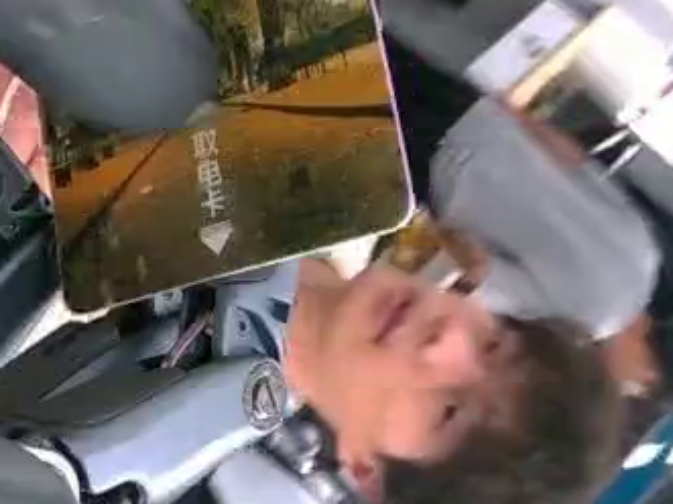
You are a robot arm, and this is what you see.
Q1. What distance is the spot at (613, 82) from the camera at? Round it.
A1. Depth: 295 cm.

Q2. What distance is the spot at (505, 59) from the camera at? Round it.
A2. Depth: 270 cm.

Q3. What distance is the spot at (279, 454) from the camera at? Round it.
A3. Depth: 194 cm.

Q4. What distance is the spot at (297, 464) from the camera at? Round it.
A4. Depth: 194 cm.

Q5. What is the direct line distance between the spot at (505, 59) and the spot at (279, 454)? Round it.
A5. approx 142 cm

